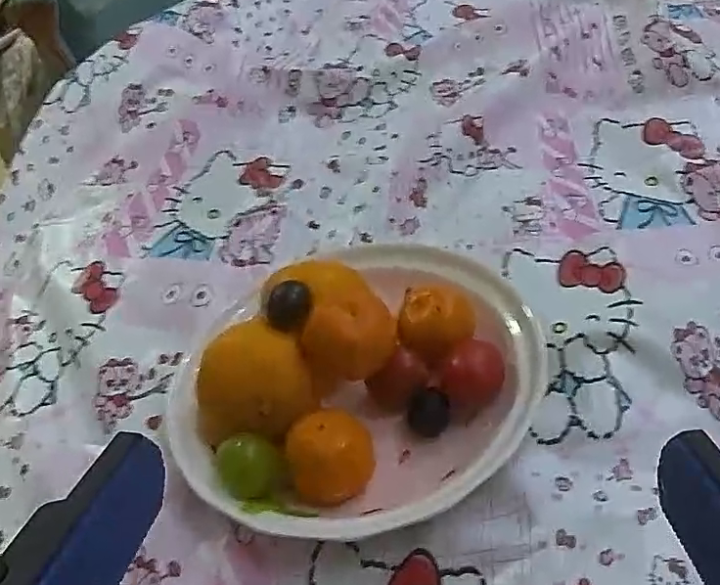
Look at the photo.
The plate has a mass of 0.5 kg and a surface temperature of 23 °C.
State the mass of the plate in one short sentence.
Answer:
The plate has a mass of 0.5 kg.
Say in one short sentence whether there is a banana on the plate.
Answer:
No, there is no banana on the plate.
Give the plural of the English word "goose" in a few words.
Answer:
The plural is "geese".
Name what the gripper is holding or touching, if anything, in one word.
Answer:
Nothing
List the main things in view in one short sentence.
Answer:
A plate of orange, red, green and dark round fruits sits on a cartoon-patterned tablecloth, with two gripper jaws at the edges.
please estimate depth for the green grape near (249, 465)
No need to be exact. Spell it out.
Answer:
Two hundred fifty-nine millimetres
